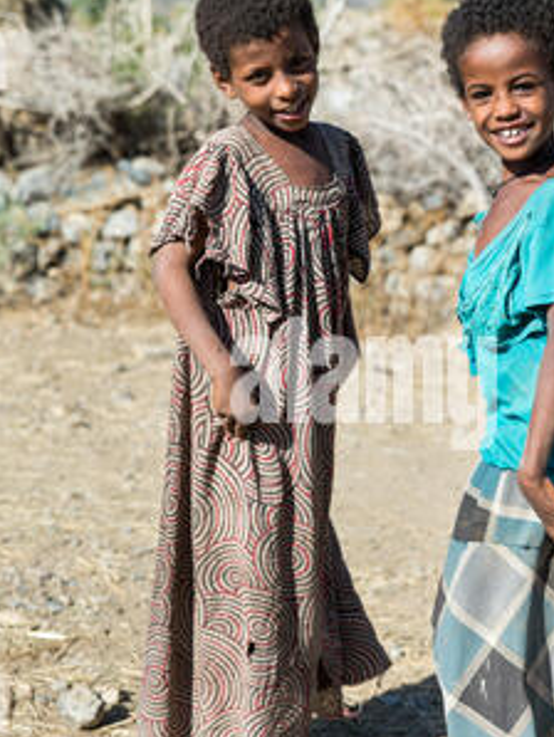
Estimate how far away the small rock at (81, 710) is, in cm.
279.5
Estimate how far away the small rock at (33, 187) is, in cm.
802.3
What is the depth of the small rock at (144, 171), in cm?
787.1
